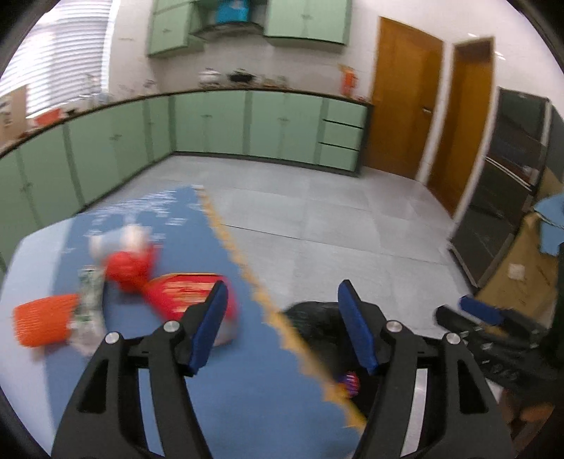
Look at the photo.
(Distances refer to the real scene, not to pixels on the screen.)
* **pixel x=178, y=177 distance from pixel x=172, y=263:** 1.8 metres
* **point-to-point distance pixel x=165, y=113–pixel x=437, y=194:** 3.3 metres
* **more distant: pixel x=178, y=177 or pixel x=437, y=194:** pixel x=437, y=194
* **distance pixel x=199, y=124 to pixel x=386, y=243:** 2.2 metres
